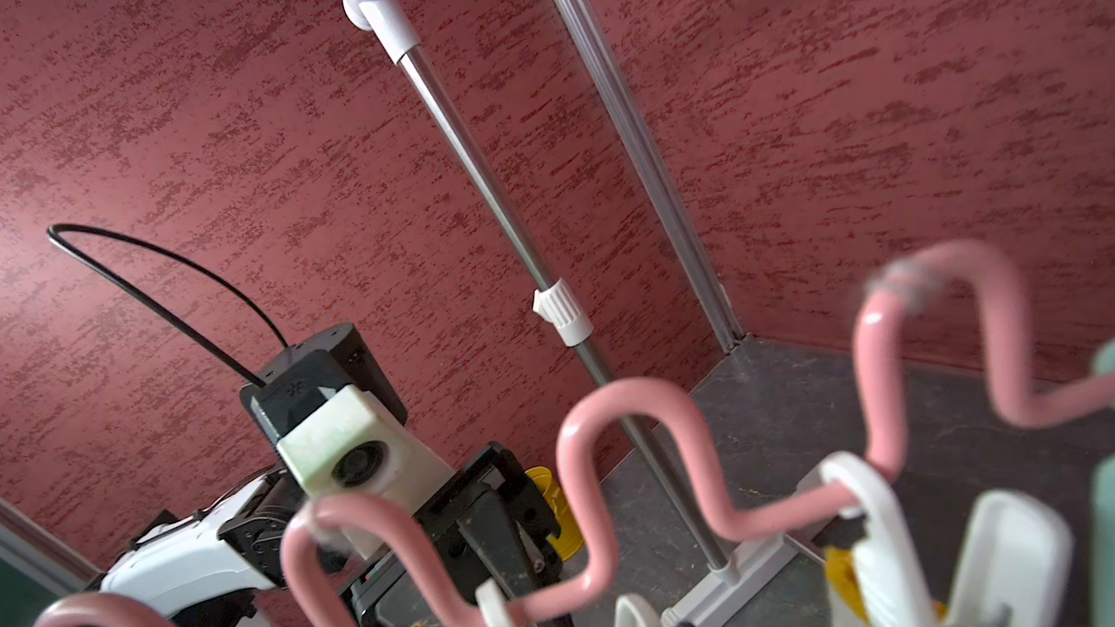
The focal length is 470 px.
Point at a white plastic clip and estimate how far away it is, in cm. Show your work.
Position in the image: (556, 307)
Opposite edges: (546, 290), (579, 342)
Apparent size = sqrt((579 - 546)^2 + (342 - 290)^2) = 62 px
True size ≈ 5.0 cm
Distance = focal length * true size / apparent size = 470 * 5.0 / 62 = 37.9 cm
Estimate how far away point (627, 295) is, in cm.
88.1
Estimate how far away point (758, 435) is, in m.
0.721
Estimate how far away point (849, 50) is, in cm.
48.6
